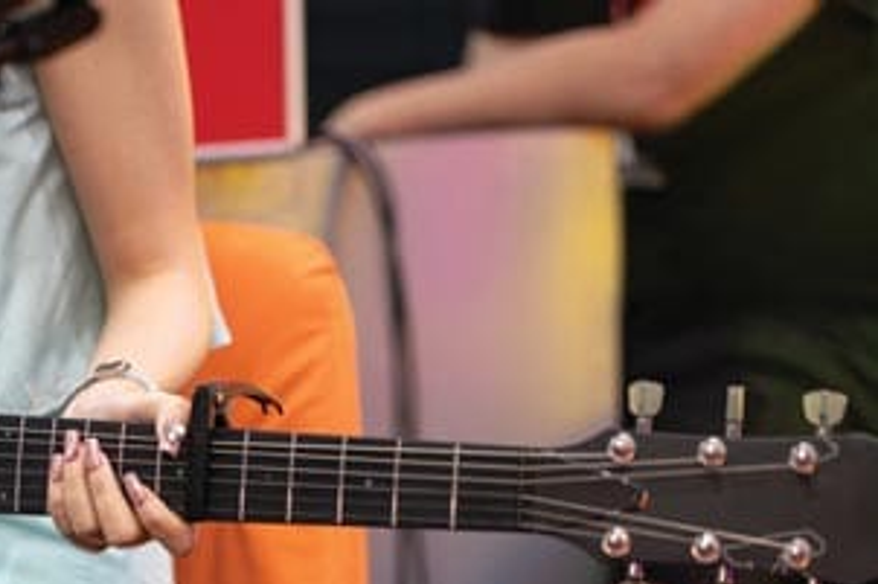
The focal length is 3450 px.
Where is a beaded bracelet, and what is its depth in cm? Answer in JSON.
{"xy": [109, 376], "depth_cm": 222.9}
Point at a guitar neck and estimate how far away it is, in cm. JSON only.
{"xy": [181, 480], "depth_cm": 212.4}
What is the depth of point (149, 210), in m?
2.309
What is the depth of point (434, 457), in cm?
206.5
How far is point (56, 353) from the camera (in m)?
2.336
